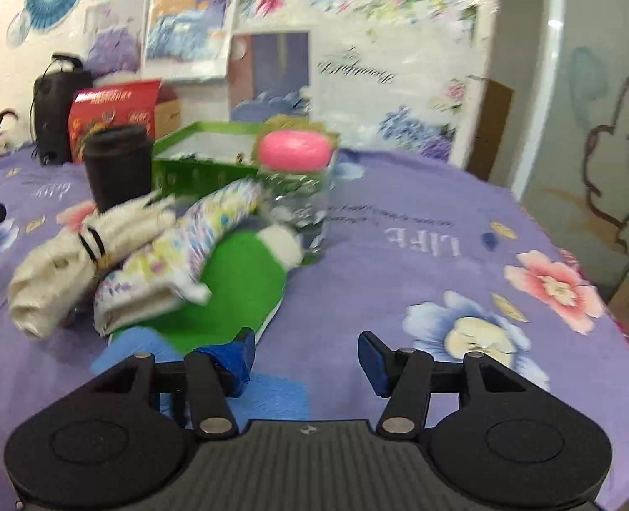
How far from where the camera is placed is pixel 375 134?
592mm

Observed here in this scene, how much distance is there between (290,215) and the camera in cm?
28.4

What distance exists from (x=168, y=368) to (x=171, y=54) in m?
0.676

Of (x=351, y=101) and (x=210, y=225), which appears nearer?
(x=210, y=225)

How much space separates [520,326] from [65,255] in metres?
0.402

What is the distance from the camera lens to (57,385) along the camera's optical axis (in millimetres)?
149

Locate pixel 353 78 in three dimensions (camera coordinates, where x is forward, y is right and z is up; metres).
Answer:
(0.534, 0.077, 0.345)

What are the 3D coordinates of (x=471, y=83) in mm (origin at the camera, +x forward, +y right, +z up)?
(516, 327, 358)

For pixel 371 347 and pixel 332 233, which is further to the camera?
pixel 332 233

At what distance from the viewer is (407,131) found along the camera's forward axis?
0.581 meters

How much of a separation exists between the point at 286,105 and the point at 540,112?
0.568 meters

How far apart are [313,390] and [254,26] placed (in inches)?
24.76

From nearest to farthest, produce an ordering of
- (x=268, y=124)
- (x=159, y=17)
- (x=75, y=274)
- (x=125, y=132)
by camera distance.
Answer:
(x=75, y=274) < (x=125, y=132) < (x=268, y=124) < (x=159, y=17)

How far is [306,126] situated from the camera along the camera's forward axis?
415 millimetres

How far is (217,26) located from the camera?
478 mm

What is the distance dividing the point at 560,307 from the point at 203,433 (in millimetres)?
407

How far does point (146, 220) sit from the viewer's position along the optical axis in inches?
8.59

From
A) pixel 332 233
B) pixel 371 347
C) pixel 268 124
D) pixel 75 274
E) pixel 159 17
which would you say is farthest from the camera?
pixel 159 17

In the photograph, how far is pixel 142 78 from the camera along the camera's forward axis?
531mm

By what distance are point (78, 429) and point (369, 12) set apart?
66.5 cm

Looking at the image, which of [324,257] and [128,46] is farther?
[128,46]

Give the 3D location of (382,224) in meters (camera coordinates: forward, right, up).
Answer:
(0.405, 0.089, 0.042)

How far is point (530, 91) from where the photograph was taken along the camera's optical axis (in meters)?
0.508
